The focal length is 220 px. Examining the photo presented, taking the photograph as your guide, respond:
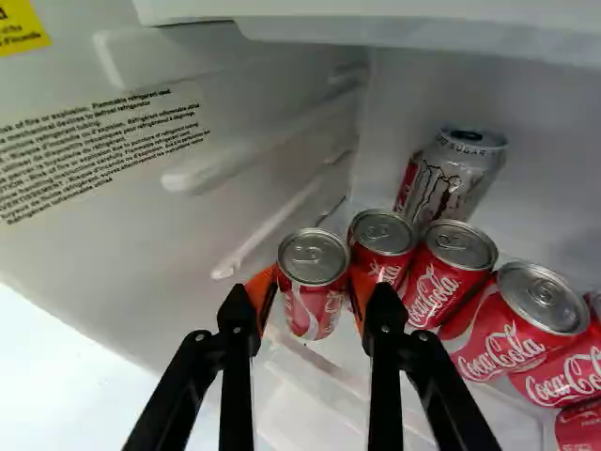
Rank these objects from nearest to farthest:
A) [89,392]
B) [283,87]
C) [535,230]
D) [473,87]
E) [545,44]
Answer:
[545,44]
[283,87]
[473,87]
[535,230]
[89,392]

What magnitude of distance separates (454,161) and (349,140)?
15.0 cm

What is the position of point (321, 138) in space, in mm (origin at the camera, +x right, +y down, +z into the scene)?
(13, -105, 244)

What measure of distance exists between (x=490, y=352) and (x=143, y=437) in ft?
0.68

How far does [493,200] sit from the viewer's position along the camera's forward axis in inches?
11.37

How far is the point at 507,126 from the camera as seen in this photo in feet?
0.79

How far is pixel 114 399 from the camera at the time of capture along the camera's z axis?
0.49m

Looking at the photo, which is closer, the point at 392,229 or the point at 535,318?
the point at 535,318

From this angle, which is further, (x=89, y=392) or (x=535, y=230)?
(x=89, y=392)

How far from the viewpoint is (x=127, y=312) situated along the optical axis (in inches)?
5.12

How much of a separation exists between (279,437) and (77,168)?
0.56m

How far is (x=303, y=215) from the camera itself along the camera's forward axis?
271 millimetres

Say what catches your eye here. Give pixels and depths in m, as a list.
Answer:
- silver can [455, 173]: 0.193 m
- small red can [315, 274]: 0.157 m

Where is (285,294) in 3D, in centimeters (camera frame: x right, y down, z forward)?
(-1.8, 4.5, 16.8)

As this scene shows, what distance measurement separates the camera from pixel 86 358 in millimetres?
553

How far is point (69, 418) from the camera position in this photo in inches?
18.16

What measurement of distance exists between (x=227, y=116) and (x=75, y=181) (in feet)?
0.27

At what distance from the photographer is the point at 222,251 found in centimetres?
17.8
